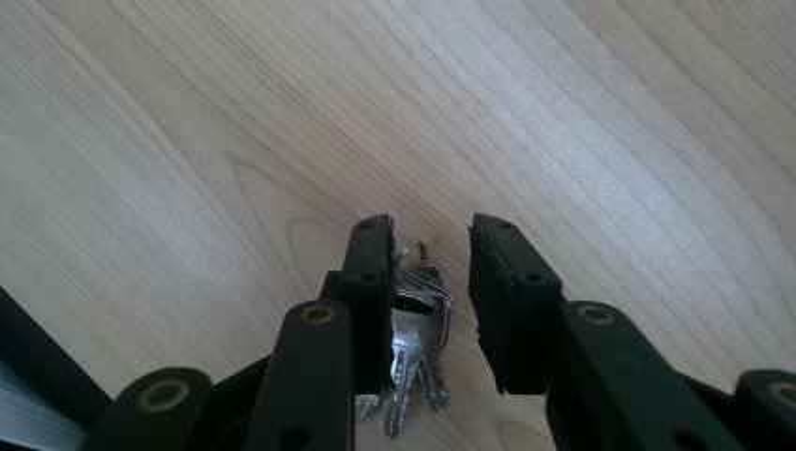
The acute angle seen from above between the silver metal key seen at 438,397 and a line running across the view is 75 degrees.
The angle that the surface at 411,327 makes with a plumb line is 83 degrees.
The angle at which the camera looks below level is 82 degrees.
